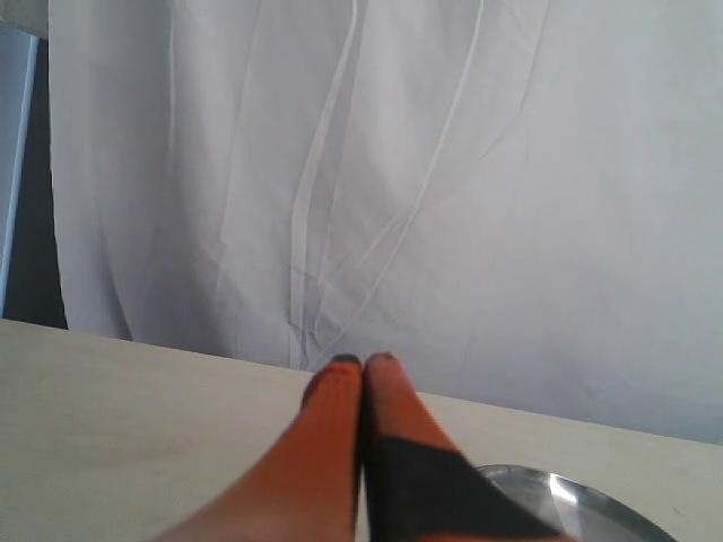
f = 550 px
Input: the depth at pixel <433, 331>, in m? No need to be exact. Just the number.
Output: 0.84
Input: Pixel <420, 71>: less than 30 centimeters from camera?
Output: No
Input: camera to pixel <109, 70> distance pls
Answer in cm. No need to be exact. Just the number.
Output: 69
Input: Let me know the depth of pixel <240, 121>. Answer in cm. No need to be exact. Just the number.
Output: 72
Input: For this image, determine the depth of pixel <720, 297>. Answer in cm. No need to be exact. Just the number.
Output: 88
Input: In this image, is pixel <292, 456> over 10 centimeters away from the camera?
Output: No
